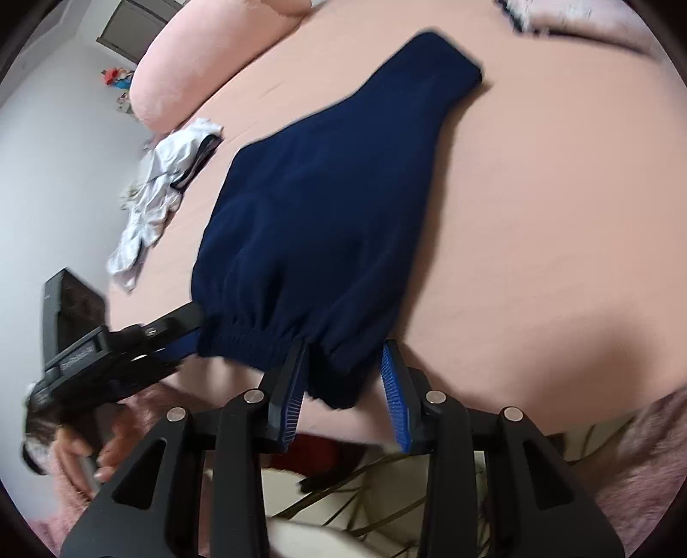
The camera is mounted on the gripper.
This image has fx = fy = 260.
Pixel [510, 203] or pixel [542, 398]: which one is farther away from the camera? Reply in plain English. From the camera's viewpoint, the farther of pixel [510, 203] and pixel [542, 398] is pixel [510, 203].
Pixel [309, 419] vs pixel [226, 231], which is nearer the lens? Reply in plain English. Between pixel [309, 419] and pixel [226, 231], the one more in the foreground is pixel [309, 419].
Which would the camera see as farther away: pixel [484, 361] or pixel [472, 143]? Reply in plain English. Comparing pixel [472, 143] and pixel [484, 361], the more distant object is pixel [472, 143].
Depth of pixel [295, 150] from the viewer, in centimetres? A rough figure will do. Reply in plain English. Along the camera's viewing axis, pixel [295, 150] is 18 centimetres out.
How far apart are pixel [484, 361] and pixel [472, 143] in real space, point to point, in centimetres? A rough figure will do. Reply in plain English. The actual distance between pixel [484, 361] and pixel [472, 143] is close to 11 centimetres.
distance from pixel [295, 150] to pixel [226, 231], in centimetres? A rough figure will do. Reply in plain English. Between pixel [295, 150] and pixel [226, 231], the distance is 8 centimetres.
